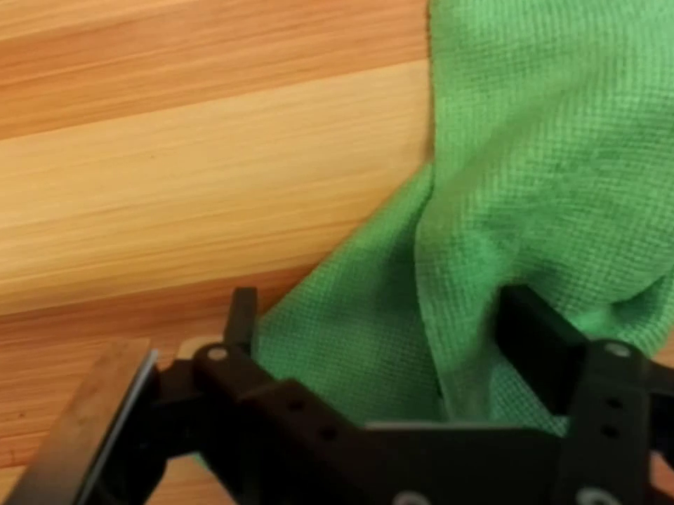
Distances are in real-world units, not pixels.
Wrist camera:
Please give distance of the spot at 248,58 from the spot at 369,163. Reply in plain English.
The direct distance between the spot at 248,58 and the spot at 369,163 works out to 5 cm.
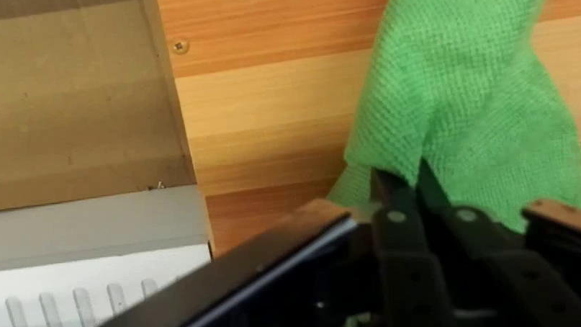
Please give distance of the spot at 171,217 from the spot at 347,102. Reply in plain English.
The direct distance between the spot at 171,217 and the spot at 347,102 works out to 14 cm.
